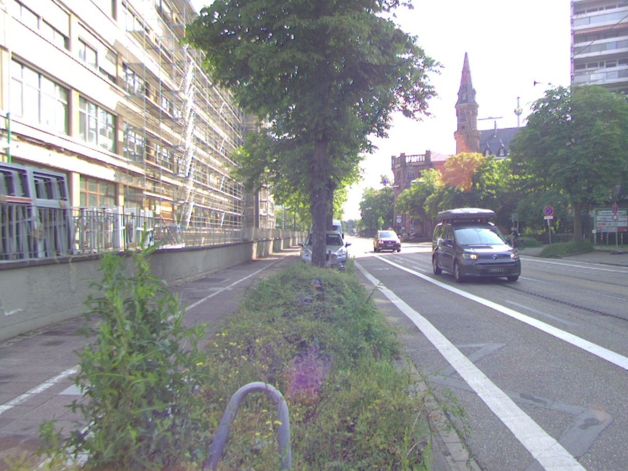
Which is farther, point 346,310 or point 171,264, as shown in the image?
point 171,264

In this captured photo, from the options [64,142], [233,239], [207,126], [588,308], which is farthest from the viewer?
[207,126]

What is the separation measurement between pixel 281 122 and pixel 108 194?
24615 mm

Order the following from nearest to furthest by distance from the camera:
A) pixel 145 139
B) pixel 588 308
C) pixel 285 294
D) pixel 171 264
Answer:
pixel 285 294
pixel 588 308
pixel 171 264
pixel 145 139

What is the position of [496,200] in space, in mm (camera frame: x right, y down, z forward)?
(20881, -3856, 57207)

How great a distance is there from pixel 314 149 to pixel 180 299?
4.50 meters

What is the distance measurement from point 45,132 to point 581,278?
77.2 ft

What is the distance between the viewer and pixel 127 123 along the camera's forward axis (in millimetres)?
34976

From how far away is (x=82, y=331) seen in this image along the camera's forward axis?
770 cm

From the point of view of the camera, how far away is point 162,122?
130 feet

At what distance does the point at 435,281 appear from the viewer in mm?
15570

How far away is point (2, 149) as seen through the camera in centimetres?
2141

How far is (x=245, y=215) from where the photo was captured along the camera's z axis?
7358 cm

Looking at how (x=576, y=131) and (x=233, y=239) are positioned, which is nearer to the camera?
(x=233, y=239)

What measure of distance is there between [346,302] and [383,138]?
16651mm

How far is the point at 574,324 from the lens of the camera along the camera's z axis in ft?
25.0

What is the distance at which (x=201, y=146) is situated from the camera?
50.7m

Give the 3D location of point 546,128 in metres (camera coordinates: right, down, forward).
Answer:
(14.95, -6.63, 31.94)

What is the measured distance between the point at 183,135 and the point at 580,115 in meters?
28.4

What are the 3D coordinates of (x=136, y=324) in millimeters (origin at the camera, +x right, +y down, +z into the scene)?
(-2810, 1362, 8316)

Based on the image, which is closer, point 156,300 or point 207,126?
point 156,300

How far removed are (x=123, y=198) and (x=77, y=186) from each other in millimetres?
2672

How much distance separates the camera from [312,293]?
7.31 m
